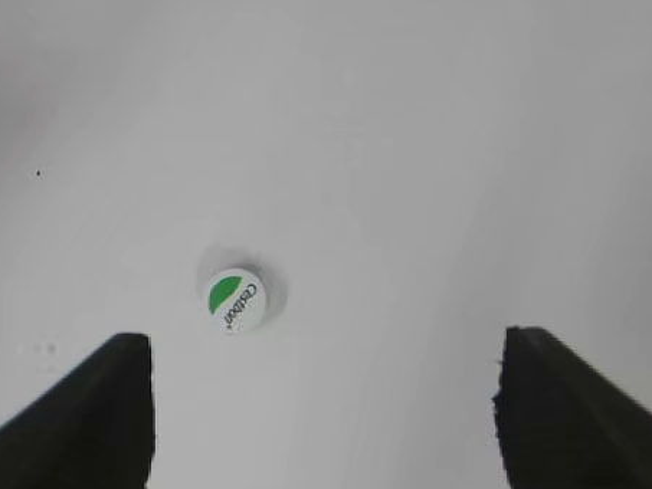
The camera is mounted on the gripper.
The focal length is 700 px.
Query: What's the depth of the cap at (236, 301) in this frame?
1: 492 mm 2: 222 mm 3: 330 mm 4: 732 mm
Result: 3
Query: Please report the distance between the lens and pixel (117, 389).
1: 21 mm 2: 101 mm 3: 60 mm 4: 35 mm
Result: 2
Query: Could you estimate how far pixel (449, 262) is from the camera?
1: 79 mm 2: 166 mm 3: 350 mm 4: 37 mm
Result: 3
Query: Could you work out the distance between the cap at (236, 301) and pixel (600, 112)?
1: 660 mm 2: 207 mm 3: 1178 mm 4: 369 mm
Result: 2
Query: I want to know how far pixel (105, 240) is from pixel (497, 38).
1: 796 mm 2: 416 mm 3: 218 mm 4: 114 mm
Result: 3
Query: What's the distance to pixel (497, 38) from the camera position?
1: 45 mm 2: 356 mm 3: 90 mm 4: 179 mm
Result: 2
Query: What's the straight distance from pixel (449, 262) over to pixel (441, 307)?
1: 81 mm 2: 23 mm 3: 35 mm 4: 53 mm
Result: 2
